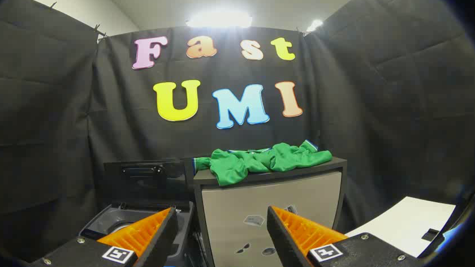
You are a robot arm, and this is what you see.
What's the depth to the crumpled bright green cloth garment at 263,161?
445 millimetres.
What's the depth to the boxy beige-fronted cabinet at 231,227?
404 millimetres.
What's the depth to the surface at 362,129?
950 millimetres.
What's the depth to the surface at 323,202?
417 millimetres.
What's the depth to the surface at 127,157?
1015 millimetres.
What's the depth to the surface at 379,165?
826 millimetres.
